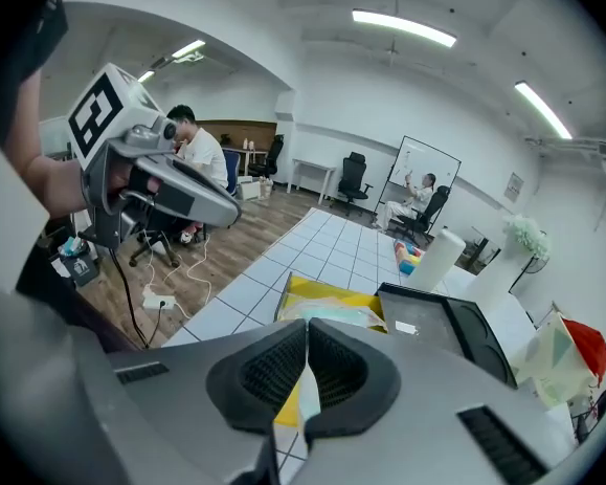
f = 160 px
Pixel column 266, row 251 sits 0.37 m from the camera.
The distance from the camera to pixel column 227, row 102 is 3.00 m.
The depth of pixel column 266, row 254 is 0.36 m.
